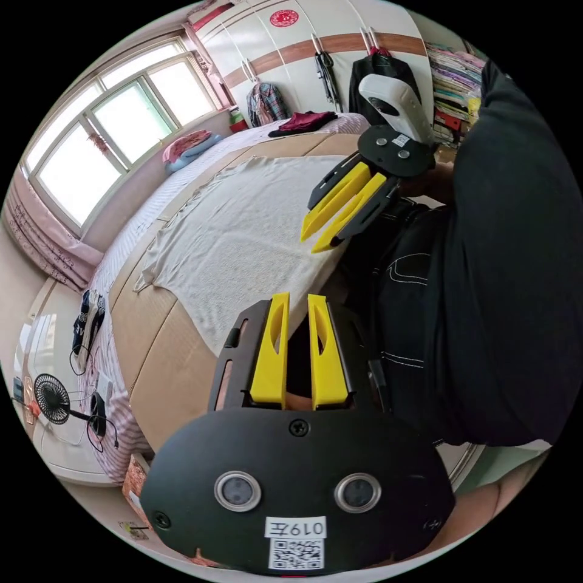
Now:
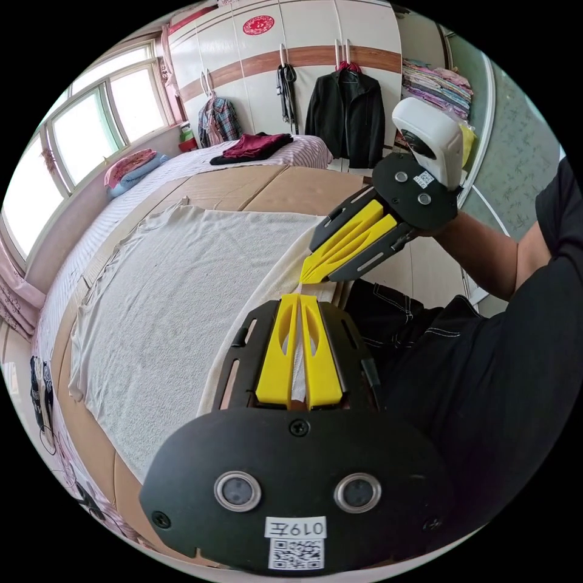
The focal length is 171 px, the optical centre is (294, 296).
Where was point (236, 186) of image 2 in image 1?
[295, 147]
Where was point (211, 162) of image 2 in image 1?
[269, 135]
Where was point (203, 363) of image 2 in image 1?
[278, 219]
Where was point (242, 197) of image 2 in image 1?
[301, 151]
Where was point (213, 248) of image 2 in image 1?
[284, 174]
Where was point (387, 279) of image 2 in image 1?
hidden
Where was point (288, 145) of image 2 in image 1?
[334, 120]
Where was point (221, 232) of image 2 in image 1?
[289, 167]
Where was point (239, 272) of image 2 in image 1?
[303, 182]
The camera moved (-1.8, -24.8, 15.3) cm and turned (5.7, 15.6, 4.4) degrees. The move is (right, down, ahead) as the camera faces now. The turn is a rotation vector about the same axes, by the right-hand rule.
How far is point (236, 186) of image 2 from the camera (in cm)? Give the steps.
In image 1: (295, 147)
Lens distortion: too large to triangulate
Estimated depth: about 52.6 cm
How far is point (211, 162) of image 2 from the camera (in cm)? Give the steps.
In image 1: (269, 135)
Lens distortion: too large to triangulate
Estimated depth: about 78.2 cm
